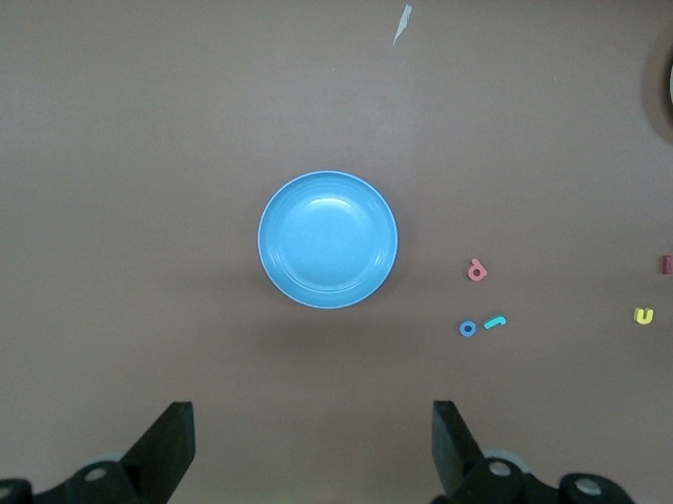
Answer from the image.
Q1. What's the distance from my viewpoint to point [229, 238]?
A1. 60.5 cm

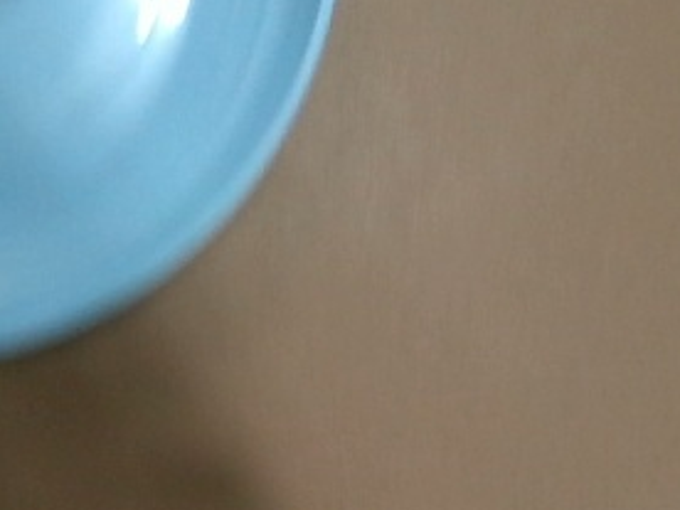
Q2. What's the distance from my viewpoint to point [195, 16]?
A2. 22.3 cm

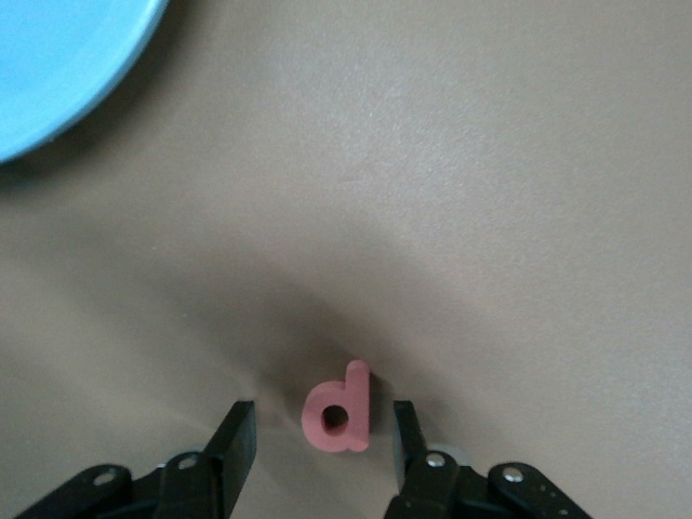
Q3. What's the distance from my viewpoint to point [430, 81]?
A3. 14.8 cm

